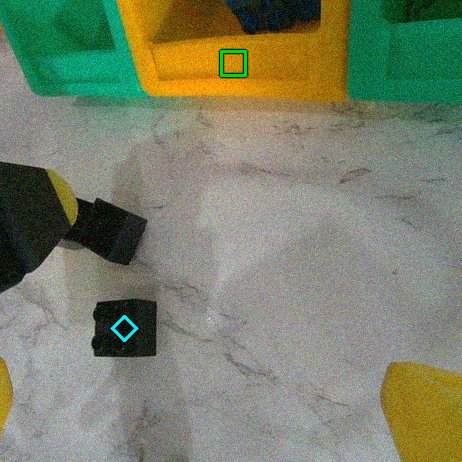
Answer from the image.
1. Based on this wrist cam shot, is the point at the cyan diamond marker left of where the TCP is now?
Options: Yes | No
Yes
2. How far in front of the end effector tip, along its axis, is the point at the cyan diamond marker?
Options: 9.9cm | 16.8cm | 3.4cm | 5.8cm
9.9cm
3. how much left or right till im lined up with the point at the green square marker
Right: 1.7cm.
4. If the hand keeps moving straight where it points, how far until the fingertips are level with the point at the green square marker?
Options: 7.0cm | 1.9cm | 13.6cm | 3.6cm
13.6cm
